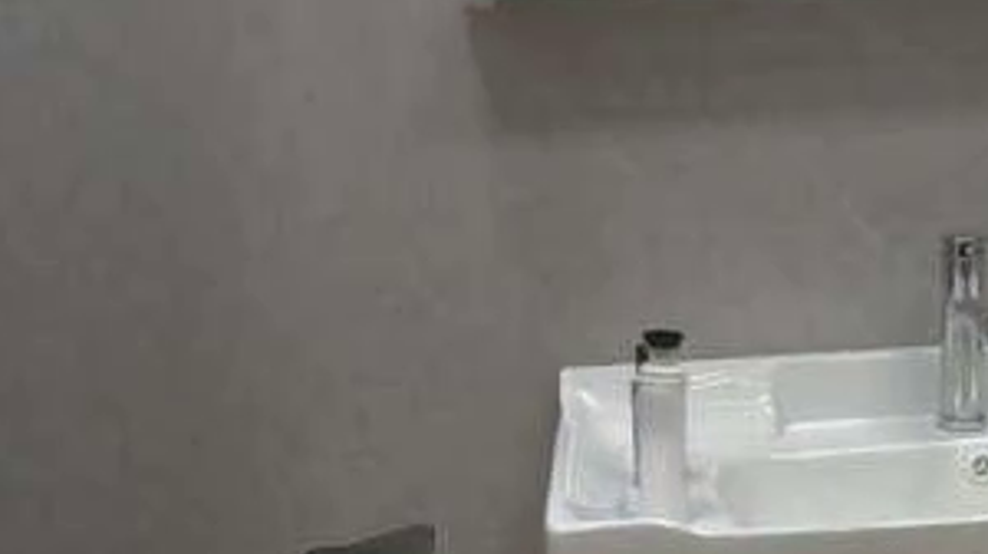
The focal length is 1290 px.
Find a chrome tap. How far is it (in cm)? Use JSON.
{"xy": [976, 324], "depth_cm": 123.9}
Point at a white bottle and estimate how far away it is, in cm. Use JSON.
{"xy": [660, 374], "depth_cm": 95.3}
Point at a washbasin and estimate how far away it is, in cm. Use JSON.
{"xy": [821, 463], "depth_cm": 119.7}
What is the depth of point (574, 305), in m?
1.301
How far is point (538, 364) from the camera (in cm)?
130.5
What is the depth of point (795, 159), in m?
1.302
